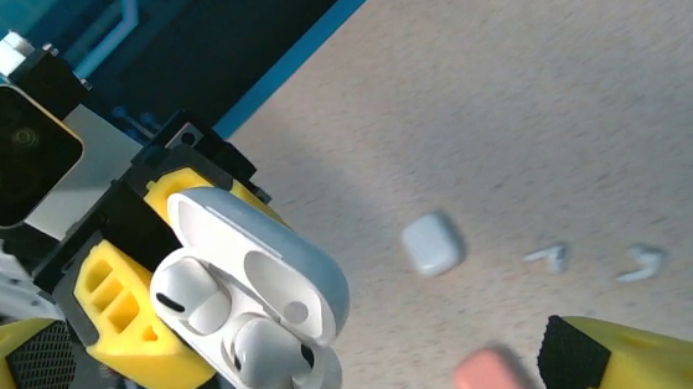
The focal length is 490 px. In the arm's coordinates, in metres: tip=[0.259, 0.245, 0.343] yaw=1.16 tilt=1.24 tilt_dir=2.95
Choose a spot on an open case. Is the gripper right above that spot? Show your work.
Open case: at (272, 288)
Spot straight below the gripper: below the picture
Gap right in the picture ≈ -0.015 m
Gap up in the picture ≈ 0.020 m
Picture right, in the arm's axes = (cos(yaw), sin(yaw)) = (cos(1.16), sin(1.16)) = (0.399, 0.917)
Picture up, in the arm's axes = (-sin(yaw), cos(yaw)) = (-0.917, 0.399)
Move = gap right × picture right + gap up × picture up = -0.015 × (0.399, 0.917) + 0.020 × (-0.917, 0.399) = (-0.024, -0.006) m
Target = tip + move = (0.259, 0.245) + (-0.024, -0.006) = (0.235, 0.239) m
Length of the move = √((-0.024)² + (-0.006)²) = 0.025 m
Lined up (within 0.02 m)? 0.025 ≥ 0.02, so no
